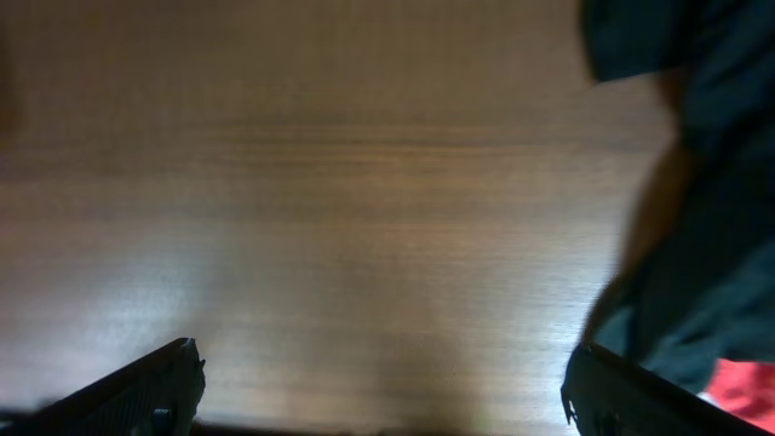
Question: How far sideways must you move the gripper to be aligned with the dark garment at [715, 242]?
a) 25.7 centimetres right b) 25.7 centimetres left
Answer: a

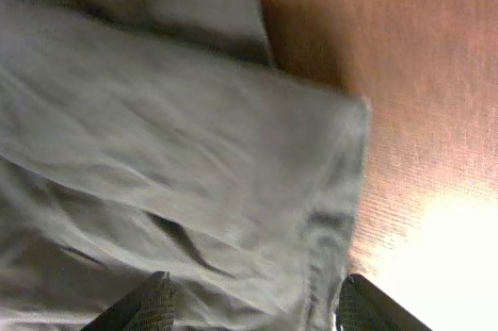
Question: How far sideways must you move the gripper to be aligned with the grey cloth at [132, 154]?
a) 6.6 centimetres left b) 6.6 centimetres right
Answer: a

